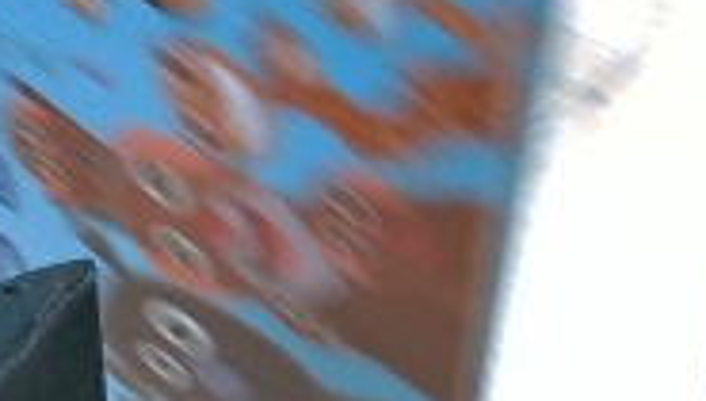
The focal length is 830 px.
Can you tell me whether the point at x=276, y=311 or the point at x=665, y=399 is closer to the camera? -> the point at x=276, y=311
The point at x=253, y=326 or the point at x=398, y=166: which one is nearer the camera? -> the point at x=398, y=166
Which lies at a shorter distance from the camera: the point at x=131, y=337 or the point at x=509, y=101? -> the point at x=509, y=101
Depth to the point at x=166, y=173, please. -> 13.5 centimeters
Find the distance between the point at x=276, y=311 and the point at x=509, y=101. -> 6.3 centimeters
